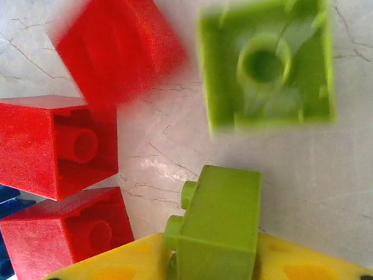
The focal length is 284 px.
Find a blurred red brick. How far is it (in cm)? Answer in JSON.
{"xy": [117, 42], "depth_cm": 8.4}
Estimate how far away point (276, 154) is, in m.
0.095
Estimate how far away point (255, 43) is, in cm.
7.1
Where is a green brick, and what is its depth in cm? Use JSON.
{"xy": [268, 57], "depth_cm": 7.2}
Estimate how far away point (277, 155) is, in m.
0.095
